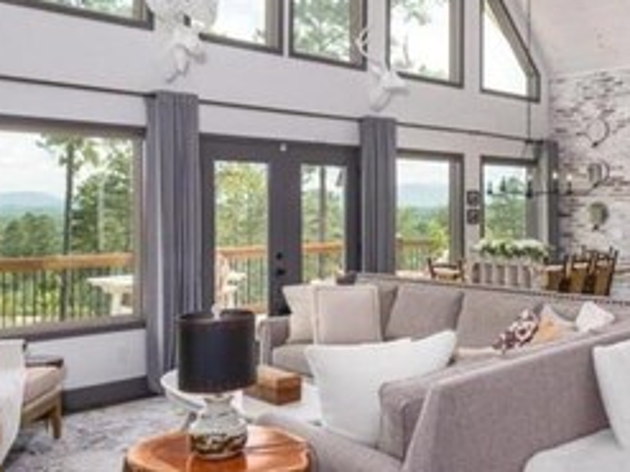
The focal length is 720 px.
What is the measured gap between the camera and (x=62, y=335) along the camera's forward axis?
5854mm

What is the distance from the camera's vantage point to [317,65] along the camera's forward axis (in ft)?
23.9

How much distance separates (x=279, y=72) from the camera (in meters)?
6.96

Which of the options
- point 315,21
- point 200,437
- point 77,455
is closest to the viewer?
point 200,437

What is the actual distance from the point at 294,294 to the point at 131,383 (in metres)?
1.53

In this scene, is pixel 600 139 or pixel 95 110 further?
pixel 600 139

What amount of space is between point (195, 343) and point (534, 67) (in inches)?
326

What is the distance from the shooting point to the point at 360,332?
18.4 feet

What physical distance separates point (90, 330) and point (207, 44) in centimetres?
262

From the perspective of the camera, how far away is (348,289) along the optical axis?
226 inches

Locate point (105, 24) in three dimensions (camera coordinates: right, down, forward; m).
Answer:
(-1.63, -1.71, 5.95)

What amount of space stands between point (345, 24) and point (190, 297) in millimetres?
3402

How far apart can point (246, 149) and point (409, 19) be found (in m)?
2.89

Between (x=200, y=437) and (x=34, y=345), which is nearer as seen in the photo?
(x=200, y=437)

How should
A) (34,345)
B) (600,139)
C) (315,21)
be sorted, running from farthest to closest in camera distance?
(600,139) → (315,21) → (34,345)

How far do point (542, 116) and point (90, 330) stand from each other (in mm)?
6572

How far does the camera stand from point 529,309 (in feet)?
15.7

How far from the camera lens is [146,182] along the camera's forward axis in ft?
20.2

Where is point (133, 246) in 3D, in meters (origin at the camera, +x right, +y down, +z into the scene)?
(-1.49, 0.07, 6.35)

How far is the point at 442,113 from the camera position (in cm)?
849

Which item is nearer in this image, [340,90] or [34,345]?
[34,345]

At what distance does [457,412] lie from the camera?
2.46m

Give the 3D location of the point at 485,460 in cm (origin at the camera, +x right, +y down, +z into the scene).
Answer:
(64, 81, 258)
